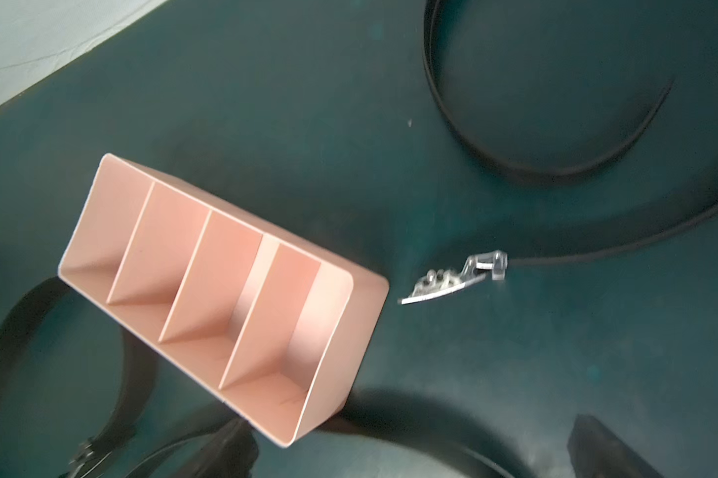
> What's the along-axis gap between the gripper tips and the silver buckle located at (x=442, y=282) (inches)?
Approximately 5.6 in.
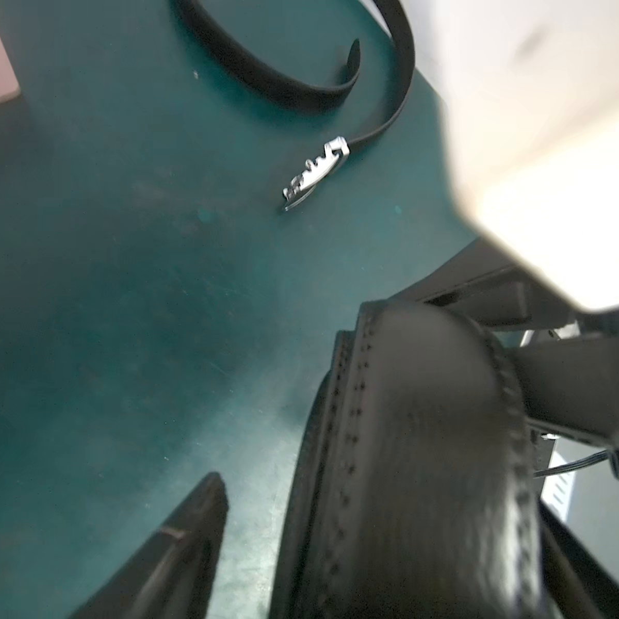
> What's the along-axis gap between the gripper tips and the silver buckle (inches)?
Approximately 11.5 in.
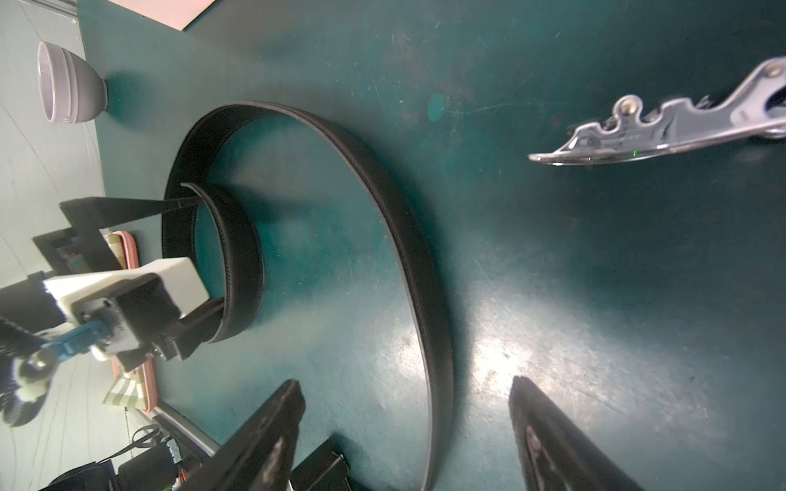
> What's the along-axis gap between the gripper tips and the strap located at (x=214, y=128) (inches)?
Approximately 9.0 in.
